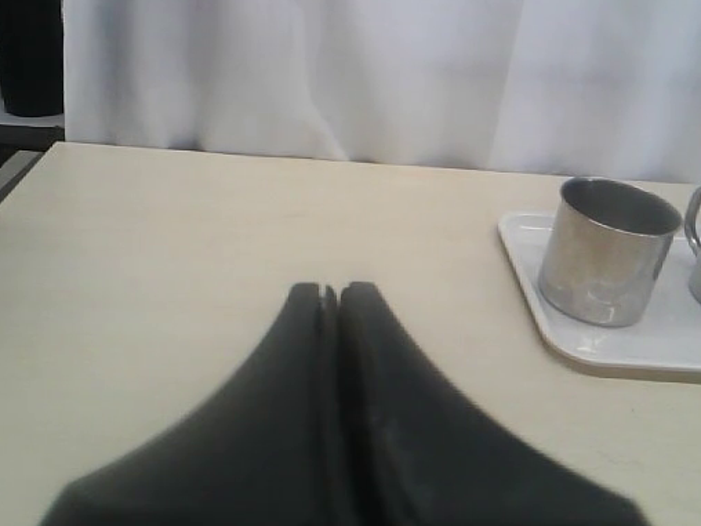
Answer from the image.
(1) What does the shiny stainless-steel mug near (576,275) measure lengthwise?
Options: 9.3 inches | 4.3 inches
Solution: 4.3 inches
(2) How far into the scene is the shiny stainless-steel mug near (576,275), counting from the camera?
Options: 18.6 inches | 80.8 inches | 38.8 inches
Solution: 18.6 inches
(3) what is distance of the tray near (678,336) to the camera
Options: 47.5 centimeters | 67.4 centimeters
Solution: 47.5 centimeters
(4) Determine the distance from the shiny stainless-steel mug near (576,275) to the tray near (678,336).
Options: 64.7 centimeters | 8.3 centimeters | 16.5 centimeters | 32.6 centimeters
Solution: 8.3 centimeters
